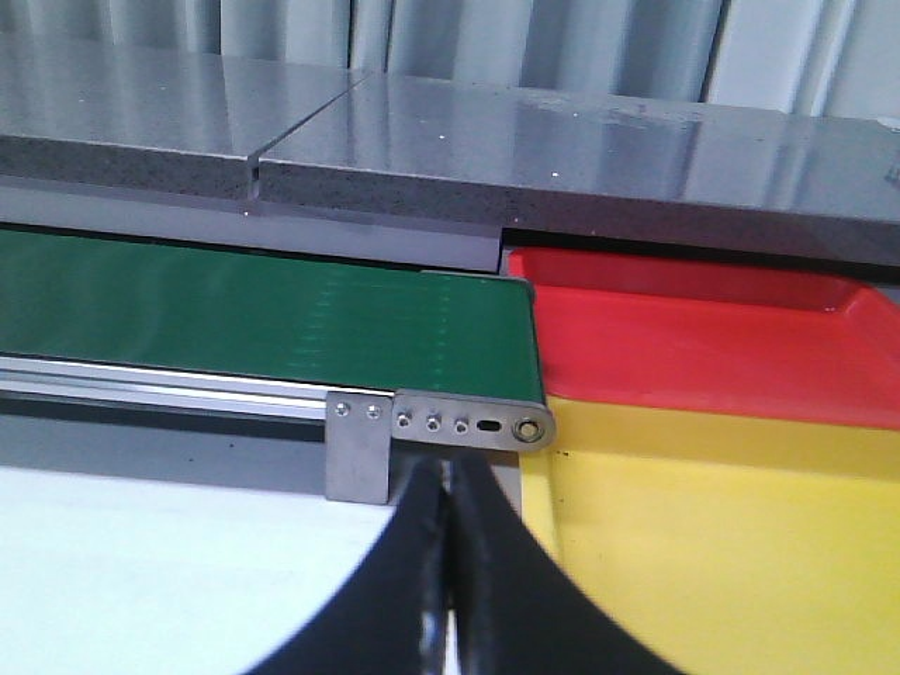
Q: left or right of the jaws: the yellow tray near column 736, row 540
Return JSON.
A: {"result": "right"}
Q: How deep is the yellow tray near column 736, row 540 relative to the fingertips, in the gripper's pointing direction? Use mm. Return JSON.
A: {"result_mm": 201}
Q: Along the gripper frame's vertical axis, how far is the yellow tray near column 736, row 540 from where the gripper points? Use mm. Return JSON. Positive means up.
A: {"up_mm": -162}
